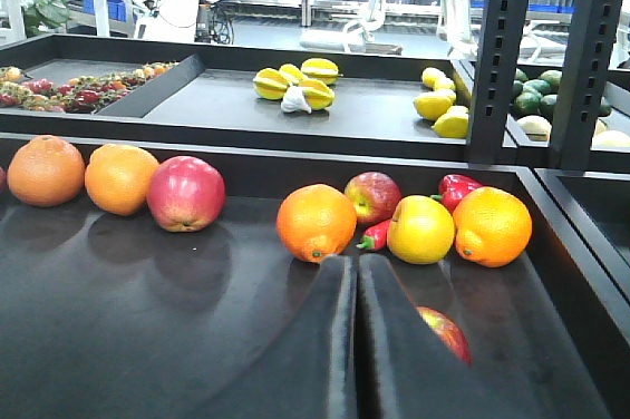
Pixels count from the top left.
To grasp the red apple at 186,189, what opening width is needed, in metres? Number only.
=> 0.093
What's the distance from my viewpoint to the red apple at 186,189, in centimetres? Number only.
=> 68.5
